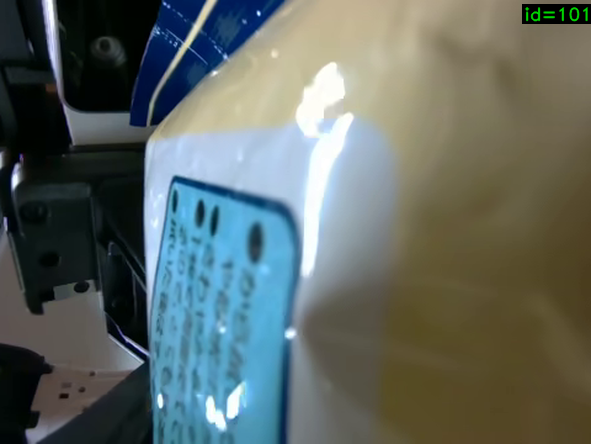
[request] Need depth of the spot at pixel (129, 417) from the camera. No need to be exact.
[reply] 7 centimeters.
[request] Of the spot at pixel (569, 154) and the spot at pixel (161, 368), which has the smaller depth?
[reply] The spot at pixel (569, 154).
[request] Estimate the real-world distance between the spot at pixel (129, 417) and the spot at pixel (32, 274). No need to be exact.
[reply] 9 centimeters.
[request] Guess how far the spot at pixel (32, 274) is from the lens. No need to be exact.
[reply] 13 centimeters.
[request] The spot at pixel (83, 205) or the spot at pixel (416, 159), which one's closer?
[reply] The spot at pixel (416, 159).
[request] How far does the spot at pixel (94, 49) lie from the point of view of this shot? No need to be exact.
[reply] 10 centimeters.
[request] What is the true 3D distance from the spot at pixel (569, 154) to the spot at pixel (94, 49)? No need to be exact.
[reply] 10 centimeters.
